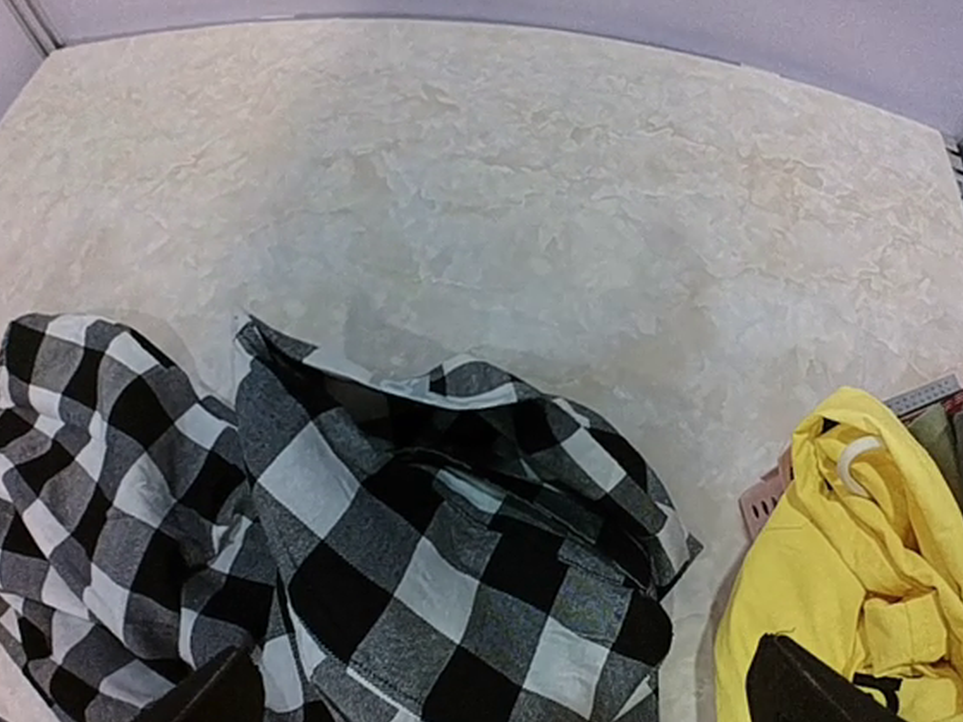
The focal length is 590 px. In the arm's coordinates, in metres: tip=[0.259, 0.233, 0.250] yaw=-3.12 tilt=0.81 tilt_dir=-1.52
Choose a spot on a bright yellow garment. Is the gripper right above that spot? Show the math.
Bright yellow garment: at (869, 581)
Spot straight below the gripper: (517, 633)
Gap right in the picture ~ 0.153 m
Gap up in the picture ~ 0.009 m
Picture right, in the arm's axes = (cos(yaw), sin(yaw)) = (cos(-3.12), sin(-3.12)) = (-1.000, -0.022)
Picture up, in the arm's axes = (-sin(yaw), cos(yaw)) = (0.022, -1.000)
Move = gap right * picture right + gap up * picture up = 0.153 * (-1.000, -0.022) + 0.009 * (0.022, -1.000) = (-0.153, -0.012) m
Target = tip + move = (0.259, 0.233) + (-0.153, -0.012) = (0.106, 0.221) m
Length of the move = sqrt((-0.153)**2 + (-0.012)**2) = 0.153 m
Lined up (within 0.02 m)? 0.153 >= 0.02, so no
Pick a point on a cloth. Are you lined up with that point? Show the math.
Cloth: at (441, 552)
Spot straight below the gripper: (517, 633)
Gap right in the picture ~ -0.036 m
Gap up in the picture ~ 0.040 m
Picture right, in the arm's axes = (cos(yaw), sin(yaw)) = (cos(-3.12), sin(-3.12)) = (-1.000, -0.022)
Picture up, in the arm's axes = (-sin(yaw), cos(yaw)) = (0.022, -1.000)
Move = gap right * picture right + gap up * picture up = -0.036 * (-1.000, -0.022) + 0.040 * (0.022, -1.000) = (0.037, -0.039) m
Target = tip + move = (0.259, 0.233) + (0.037, -0.039) = (0.296, 0.194) m
Length of the move = sqrt(0.037**2 + (-0.039)**2) = 0.054 m
Lined up (within 0.02 m)? 0.054 >= 0.02, so no
